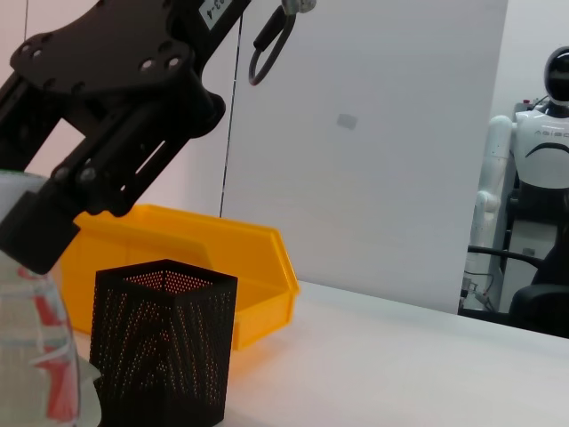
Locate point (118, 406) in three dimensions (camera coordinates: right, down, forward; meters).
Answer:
(-0.107, 0.127, 0.365)

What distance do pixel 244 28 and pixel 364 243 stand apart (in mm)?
389

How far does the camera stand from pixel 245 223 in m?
0.585

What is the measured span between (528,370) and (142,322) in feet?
1.444

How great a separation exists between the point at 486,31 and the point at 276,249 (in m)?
0.441

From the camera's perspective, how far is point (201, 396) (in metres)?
0.377

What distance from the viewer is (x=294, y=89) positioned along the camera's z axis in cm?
84.5

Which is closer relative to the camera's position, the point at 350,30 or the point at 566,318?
the point at 350,30

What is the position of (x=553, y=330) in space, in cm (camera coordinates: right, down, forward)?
(65.4, 27.4, 130.1)

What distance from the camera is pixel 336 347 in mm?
587

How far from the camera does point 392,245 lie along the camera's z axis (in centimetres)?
81.6

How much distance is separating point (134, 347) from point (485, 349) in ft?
1.464

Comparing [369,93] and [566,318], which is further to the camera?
[566,318]

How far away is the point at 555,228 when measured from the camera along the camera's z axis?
2.279 meters

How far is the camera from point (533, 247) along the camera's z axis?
233.0 cm

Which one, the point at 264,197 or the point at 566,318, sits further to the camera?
the point at 566,318

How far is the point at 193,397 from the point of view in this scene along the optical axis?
36.9cm
